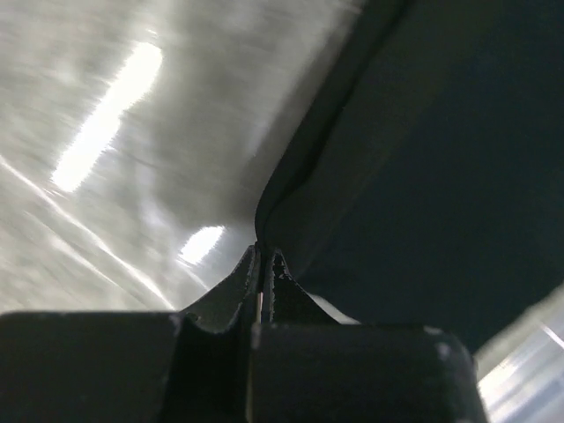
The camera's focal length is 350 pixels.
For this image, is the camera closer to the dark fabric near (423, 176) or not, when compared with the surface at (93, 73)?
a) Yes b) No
b)
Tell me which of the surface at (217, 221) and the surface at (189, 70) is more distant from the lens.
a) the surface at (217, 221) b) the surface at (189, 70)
a)
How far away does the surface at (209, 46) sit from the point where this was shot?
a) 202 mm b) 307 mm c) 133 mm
c)
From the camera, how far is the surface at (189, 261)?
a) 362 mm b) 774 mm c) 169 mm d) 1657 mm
c)
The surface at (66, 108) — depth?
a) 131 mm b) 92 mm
a)
